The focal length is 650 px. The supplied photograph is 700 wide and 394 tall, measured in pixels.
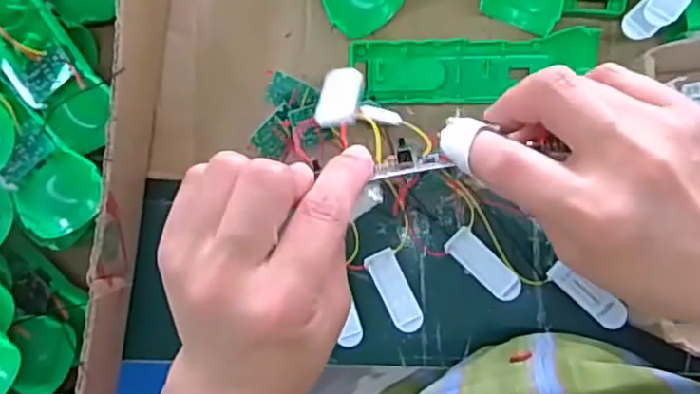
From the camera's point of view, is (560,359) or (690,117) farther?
(560,359)

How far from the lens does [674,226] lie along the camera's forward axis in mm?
221

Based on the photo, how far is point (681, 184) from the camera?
214mm

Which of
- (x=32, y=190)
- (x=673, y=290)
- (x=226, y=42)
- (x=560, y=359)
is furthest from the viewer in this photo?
(x=226, y=42)

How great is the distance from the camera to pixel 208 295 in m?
0.219

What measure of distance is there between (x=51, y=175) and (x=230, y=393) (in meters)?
0.252

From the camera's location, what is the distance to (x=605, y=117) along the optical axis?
219mm

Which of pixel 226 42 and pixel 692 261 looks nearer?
pixel 692 261

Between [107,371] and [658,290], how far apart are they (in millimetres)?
334

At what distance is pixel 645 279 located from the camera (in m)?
0.235

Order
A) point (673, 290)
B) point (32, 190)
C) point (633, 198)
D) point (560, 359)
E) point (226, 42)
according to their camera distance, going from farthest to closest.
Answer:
1. point (226, 42)
2. point (32, 190)
3. point (560, 359)
4. point (673, 290)
5. point (633, 198)

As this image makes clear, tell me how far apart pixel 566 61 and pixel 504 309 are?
17.2 centimetres

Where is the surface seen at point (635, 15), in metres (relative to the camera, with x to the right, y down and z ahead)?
(0.177, -0.112, 0.398)

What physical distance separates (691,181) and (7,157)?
368 mm

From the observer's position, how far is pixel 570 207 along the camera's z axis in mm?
219

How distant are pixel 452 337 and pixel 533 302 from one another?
0.198ft

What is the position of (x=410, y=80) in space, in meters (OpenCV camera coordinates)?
(0.041, -0.078, 0.439)

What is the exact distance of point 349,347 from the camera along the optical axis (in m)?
0.453

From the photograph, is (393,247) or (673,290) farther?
(393,247)

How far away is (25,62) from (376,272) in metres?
0.265

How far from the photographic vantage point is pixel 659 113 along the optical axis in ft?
0.744

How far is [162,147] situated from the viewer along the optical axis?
0.482 m

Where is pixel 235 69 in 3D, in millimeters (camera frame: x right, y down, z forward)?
(-81, -90, 467)
